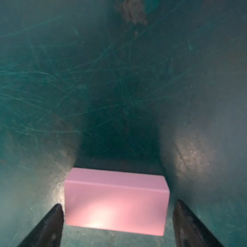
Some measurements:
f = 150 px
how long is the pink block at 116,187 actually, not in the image 5.9 cm
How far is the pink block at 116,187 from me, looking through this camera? 8.5 cm
